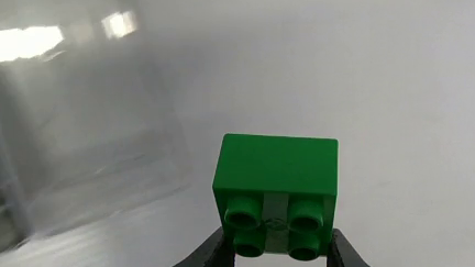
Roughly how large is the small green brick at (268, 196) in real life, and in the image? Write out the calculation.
True size ≈ 3.1 cm
Endpoints: (215, 194), (336, 200)
Size in the image = √((336 − 215)² + (200 − 194)²) = 121 px
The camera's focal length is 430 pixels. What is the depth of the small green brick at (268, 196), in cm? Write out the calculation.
Depth = focal length × true size / size in the image = 430 × 3.1 / 121 = 11.0 cm
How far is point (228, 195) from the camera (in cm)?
11.0
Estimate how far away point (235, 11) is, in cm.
28.4
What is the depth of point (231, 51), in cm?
28.9
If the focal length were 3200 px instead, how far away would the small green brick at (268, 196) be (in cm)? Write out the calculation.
Depth = focal length × true size / size in the image = 3200 × 3.1 / 121 = 82.0 cm
